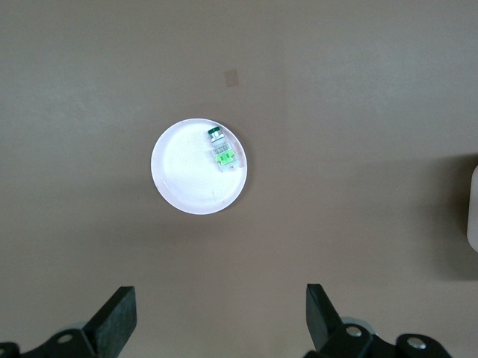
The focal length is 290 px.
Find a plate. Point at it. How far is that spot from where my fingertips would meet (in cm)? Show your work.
Where the fingertips would meet: pixel (223, 291), depth ~ 16.4 cm
Plate: pixel (183, 179), depth ~ 57.1 cm
Ahead = object depth - fingertip depth = 57.1 - 16.4 = 40.7 cm
Right of the fingertips ~ -10.4 cm
Down from the fingertips ~ -6.8 cm
Total distance = sqrt(ahead**2 + right**2 + down**2) = sqrt(40.7**2 + (-10.4)**2 + (-6.8)**2) = 42.6 cm
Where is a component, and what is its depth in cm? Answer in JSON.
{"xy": [221, 154], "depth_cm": 53.0}
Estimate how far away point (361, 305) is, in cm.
59.9
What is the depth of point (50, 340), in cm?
10.3
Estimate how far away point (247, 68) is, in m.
0.53
